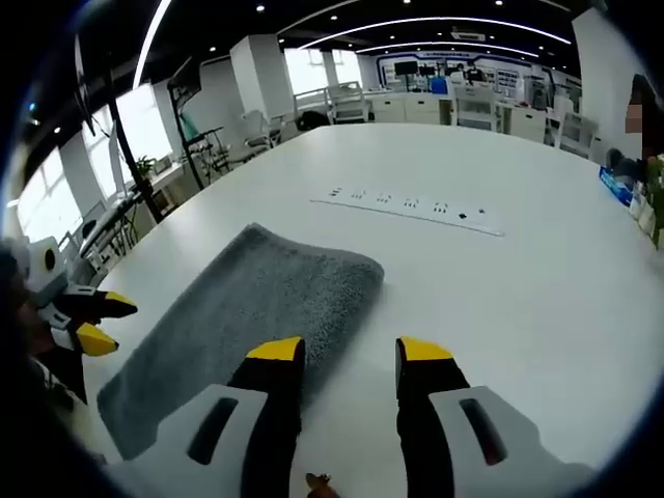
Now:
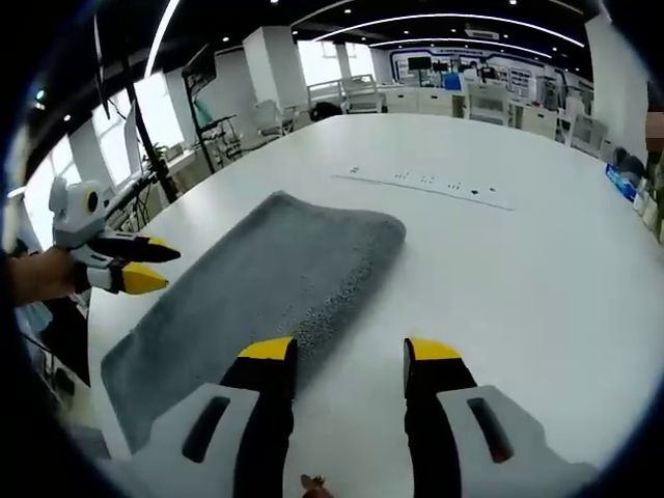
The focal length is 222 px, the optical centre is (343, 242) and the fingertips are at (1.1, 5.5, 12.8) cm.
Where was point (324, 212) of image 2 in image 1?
[299, 249]
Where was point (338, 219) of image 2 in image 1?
[313, 258]
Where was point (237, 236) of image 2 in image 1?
[211, 275]
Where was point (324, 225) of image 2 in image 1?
[299, 265]
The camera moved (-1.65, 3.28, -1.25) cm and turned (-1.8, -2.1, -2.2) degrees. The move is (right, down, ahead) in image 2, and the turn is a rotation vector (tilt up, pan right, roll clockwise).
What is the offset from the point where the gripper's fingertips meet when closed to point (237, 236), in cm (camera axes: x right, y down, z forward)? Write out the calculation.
Same point in image 1: (211, 275)
Lens distortion: too large to triangulate
Depth ~ 23.6 cm
Right of the camera ~ -12.4 cm
Down from the camera ~ -0.8 cm
Offset = (right, down, depth) - fingertips = (-12.4, -0.8, 23.6) - (1.1, 5.5, 12.8) = (-13.5, -6.3, 10.8) cm
Between the fingers? no
